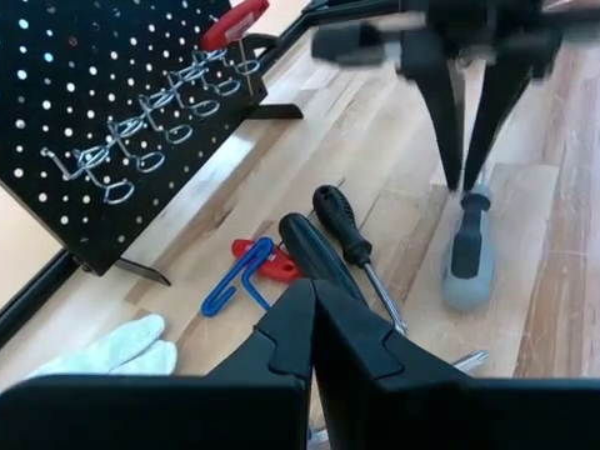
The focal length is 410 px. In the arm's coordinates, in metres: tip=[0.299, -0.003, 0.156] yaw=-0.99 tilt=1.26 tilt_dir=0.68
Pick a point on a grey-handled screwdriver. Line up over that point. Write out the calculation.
Grey-handled screwdriver: at (468, 244)
Going straight down, the gripper lands: below the image
Gap right in the image ≈ 0.086 m
Gap up in the image ≈ 0.125 m
Image right, in the arm's axes = (cos(yaw), sin(yaw)) = (cos(-0.99), sin(-0.99)) = (0.549, -0.836)
Image up, in the arm's axes = (-sin(yaw), cos(yaw)) = (0.836, 0.549)
Move = gap right × image right + gap up × image up = 0.086 × (0.549, -0.836) + 0.125 × (0.836, 0.549) = (0.152, -0.003) m
Target = tip + move = (0.299, -0.003) + (0.152, -0.003) = (0.451, -0.006) m
Distance to move = √(0.152² + (-0.003)²) = 0.152 m
Lined up before the move (within 0.02 m)? 0.152 ≥ 0.02, so no
